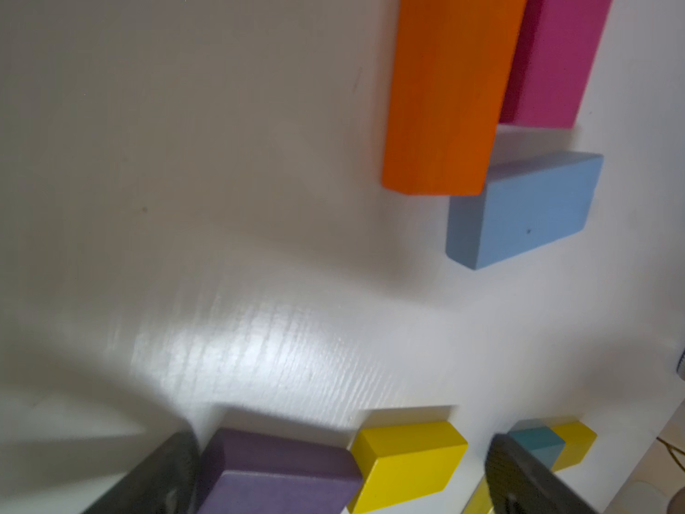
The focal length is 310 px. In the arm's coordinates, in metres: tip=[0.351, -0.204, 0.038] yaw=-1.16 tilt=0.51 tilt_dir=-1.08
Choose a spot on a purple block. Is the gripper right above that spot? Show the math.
Purple block: at (276, 486)
Where the gripper would land: (313, 402)
Gap right in the picture ≈ -0.020 m
Gap up in the picture ≈ -0.015 m
Picture right, in the arm's axes = (cos(yaw), sin(yaw)) = (cos(-1.16), sin(-1.16)) = (0.399, -0.917)
Picture up, in the arm's axes = (-sin(yaw), cos(yaw)) = (0.917, 0.399)
Move = gap right · picture right + gap up · picture up = -0.020 · (0.399, -0.917) + (-0.015) · (0.917, 0.399) = (-0.022, 0.012) m
Goal = tip + move = (0.351, -0.204) + (-0.022, 0.012) = (0.329, -0.192) m
Distance to move = √((-0.022)² + 0.012²) = 0.025 m
Lined up (within 0.02 m)? 0.025 ≥ 0.02, so no
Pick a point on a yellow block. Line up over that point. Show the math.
Yellow block: at (408, 457)
Where the gripper would land: (313, 402)
Gap right in the picture ≈ 0.035 m
Gap up in the picture ≈ -0.033 m
Picture right, in the arm's axes = (cos(yaw), sin(yaw)) = (cos(-1.16), sin(-1.16)) = (0.399, -0.917)
Picture up, in the arm's axes = (-sin(yaw), cos(yaw)) = (0.917, 0.399)
Move = gap right · picture right + gap up · picture up = 0.035 · (0.399, -0.917) + (-0.033) · (0.917, 0.399) = (-0.016, -0.045) m
Goal = tip + move = (0.351, -0.204) + (-0.016, -0.045) = (0.335, -0.249) m
Distance to move = √((-0.016)² + (-0.045)²) = 0.048 m
Lined up to begin with (within 0.02 m)? 0.048 ≥ 0.02, so no
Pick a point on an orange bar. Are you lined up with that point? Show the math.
Orange bar: at (457, 37)
Where the gripper would land: (313, 402)
Gap right in the picture ≈ 0.034 m
Gap up in the picture ≈ 0.102 m
Picture right, in the arm's axes = (cos(yaw), sin(yaw)) = (cos(-1.16), sin(-1.16)) = (0.399, -0.917)
Picture up, in the arm's axes = (-sin(yaw), cos(yaw)) = (0.917, 0.399)
Move = gap right · picture right + gap up · picture up = 0.034 · (0.399, -0.917) + 0.102 · (0.917, 0.399) = (0.107, 0.010) m
Goal = tip + move = (0.351, -0.204) + (0.107, 0.010) = (0.458, -0.194) m
Distance to move = √(0.107² + 0.010²) = 0.107 m
Lined up (within 0.02 m)? 0.107 ≥ 0.02, so no
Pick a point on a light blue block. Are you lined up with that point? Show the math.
Light blue block: at (531, 206)
Where the gripper would land: (313, 402)
Gap right in the picture ≈ 0.077 m
Gap up in the picture ≈ 0.060 m
Picture right, in the arm's axes = (cos(yaw), sin(yaw)) = (cos(-1.16), sin(-1.16)) = (0.399, -0.917)
Picture up, in the arm's axes = (-sin(yaw), cos(yaw)) = (0.917, 0.399)
Move = gap right · picture right + gap up · picture up = 0.077 · (0.399, -0.917) + 0.060 · (0.917, 0.399) = (0.086, -0.047) m
Goal = tip + move = (0.351, -0.204) + (0.086, -0.047) = (0.437, -0.251) m
Distance to move = √(0.086² + (-0.047)²) = 0.098 m
Lined up (within 0.02 m)? 0.098 ≥ 0.02, so no
